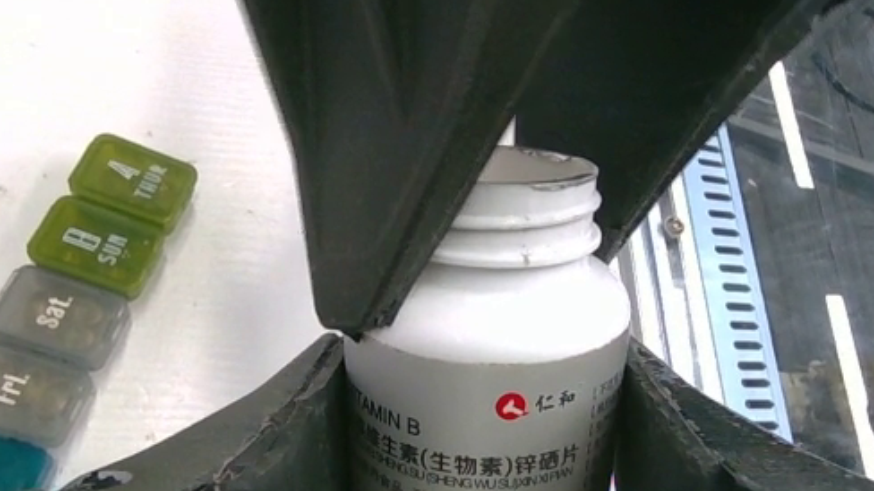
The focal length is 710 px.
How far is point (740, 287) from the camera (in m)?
0.382
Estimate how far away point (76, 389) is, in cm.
23.9
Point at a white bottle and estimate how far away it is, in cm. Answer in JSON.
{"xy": [482, 400], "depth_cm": 10.4}
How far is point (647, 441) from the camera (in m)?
0.109
